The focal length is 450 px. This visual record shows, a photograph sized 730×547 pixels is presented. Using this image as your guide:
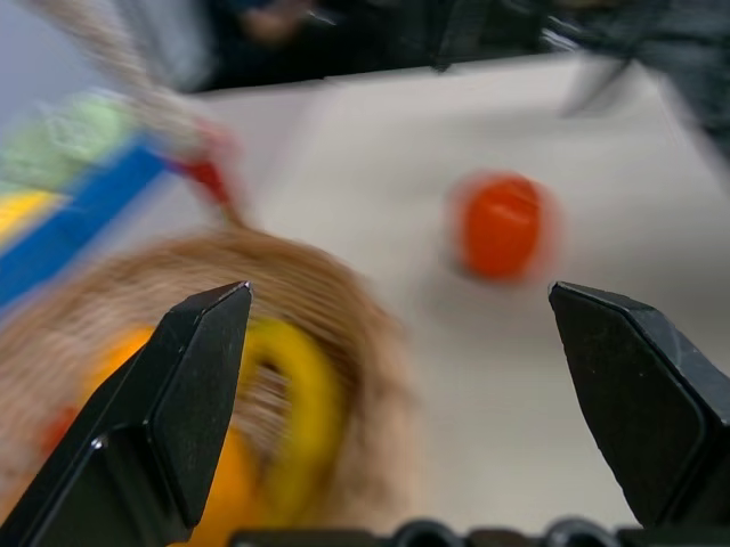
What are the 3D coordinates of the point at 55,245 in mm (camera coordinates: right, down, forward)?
(-275, -26, 397)

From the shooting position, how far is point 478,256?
29.0cm

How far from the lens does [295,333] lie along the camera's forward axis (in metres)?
0.226

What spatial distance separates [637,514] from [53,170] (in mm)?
507

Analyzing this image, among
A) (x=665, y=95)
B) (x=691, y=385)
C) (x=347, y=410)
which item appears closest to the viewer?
(x=691, y=385)

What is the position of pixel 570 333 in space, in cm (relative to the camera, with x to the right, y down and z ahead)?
(4.4, 1.2, 9.5)

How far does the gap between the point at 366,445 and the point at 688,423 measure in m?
0.104

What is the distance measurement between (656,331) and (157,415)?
7.7 centimetres

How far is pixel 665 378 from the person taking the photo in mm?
66

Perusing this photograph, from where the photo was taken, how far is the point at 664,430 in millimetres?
67

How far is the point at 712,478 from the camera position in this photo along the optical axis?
6.1 centimetres

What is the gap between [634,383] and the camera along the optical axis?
7.4 cm

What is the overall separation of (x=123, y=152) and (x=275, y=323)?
1.094 ft

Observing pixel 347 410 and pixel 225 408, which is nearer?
pixel 225 408

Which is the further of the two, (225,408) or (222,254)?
(222,254)

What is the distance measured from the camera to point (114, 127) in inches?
18.48

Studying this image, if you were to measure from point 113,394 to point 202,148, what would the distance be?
0.469 feet

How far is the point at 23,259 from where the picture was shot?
370mm

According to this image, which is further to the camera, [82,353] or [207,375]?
[82,353]

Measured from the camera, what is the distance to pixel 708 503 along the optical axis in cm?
6.1

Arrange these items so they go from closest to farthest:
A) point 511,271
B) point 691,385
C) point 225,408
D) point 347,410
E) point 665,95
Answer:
point 691,385
point 225,408
point 347,410
point 511,271
point 665,95

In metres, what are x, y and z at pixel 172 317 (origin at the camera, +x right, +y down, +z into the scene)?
(-0.033, 0.007, 0.078)
